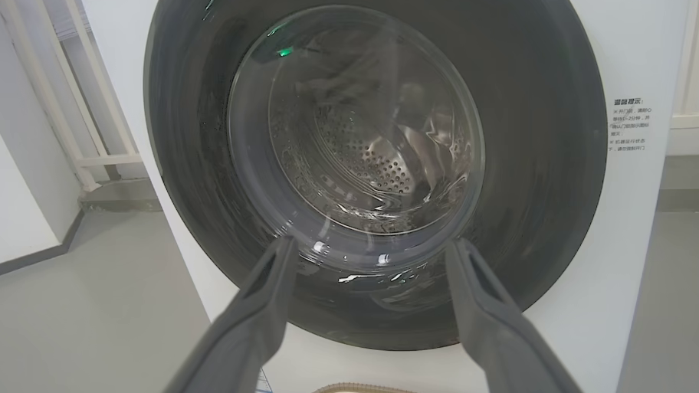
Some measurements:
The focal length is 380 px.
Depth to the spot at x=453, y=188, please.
42.7 cm.
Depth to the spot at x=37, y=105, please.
169.3 cm.
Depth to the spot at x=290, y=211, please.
51.1 cm.
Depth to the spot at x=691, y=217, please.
98.4 cm.
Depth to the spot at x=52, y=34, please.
163.8 cm.
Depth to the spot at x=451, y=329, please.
41.4 cm.
